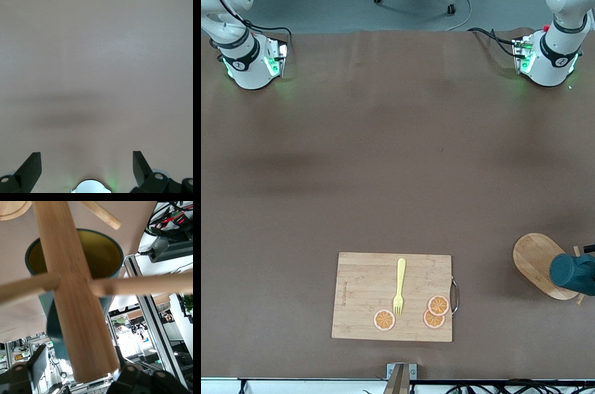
by how far is the post at x=75, y=306 above or below the gripper axis in the wrist cam image
Use mm. -> Up: 66 millimeters
